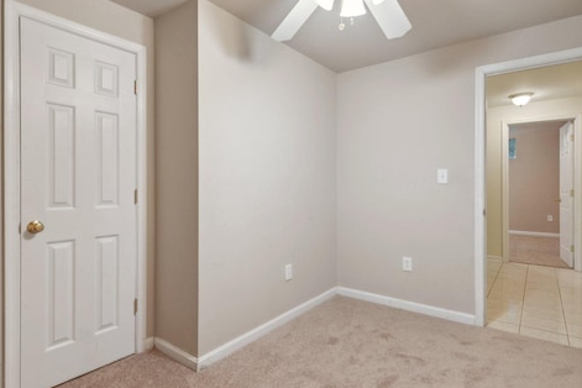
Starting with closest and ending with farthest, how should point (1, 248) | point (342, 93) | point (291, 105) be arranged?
point (1, 248)
point (291, 105)
point (342, 93)

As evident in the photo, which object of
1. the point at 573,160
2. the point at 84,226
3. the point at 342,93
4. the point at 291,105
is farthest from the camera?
the point at 573,160

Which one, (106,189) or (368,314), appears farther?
(368,314)

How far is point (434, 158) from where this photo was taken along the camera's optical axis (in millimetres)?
2817

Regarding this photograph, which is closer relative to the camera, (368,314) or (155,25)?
(155,25)

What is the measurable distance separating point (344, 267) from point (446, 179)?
4.22ft

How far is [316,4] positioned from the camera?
5.14ft

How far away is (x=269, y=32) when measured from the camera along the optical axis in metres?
2.45

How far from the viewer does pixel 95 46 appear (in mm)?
1972

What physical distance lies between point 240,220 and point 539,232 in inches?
289

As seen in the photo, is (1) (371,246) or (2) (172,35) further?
(1) (371,246)

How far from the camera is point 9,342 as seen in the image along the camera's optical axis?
1663 millimetres

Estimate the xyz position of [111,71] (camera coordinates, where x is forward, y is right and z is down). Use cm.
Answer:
(205, -112, -77)

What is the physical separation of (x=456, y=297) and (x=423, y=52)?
207 centimetres

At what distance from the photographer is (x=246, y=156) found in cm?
234

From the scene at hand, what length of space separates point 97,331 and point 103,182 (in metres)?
0.91

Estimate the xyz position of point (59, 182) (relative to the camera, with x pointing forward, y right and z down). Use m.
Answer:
(1.85, -1.29, -0.07)

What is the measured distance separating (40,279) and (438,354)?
2.42 meters

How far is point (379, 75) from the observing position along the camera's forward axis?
3076 mm

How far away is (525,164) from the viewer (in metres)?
7.11

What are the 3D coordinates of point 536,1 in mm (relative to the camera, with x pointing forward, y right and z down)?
(2027, 1515, -1184)

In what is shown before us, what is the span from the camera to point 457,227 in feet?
8.91

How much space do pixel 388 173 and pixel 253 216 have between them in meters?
1.38
